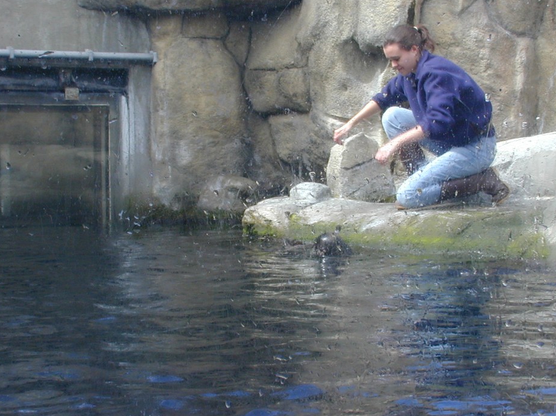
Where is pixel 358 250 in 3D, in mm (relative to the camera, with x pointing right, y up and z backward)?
(584, -306, -5449)

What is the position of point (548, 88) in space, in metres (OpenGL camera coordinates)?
(2.69, 1.19, -7.47)

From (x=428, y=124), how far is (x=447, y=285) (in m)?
1.53

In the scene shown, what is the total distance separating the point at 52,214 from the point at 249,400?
9080mm

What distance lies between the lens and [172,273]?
468 centimetres

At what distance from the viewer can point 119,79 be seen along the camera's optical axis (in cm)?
924

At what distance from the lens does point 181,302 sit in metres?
3.71

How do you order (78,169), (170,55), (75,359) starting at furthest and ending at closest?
1. (78,169)
2. (170,55)
3. (75,359)

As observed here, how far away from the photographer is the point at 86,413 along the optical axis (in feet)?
7.00

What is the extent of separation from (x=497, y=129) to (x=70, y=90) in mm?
4901

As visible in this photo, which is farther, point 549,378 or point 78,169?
point 78,169

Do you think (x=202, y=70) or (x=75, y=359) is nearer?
(x=75, y=359)

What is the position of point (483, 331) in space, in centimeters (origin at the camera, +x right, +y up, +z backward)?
(82, -49, -299)

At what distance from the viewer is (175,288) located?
412cm

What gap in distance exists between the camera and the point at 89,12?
8.65 metres

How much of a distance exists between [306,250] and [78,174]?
660cm

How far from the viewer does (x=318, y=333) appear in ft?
9.86

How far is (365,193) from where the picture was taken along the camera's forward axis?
689 centimetres

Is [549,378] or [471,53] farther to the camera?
[471,53]

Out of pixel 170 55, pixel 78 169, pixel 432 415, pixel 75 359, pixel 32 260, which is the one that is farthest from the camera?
pixel 78 169

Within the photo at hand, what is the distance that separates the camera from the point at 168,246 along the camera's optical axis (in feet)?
20.3

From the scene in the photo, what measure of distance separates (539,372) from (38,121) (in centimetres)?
1018

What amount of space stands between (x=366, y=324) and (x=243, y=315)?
574 millimetres
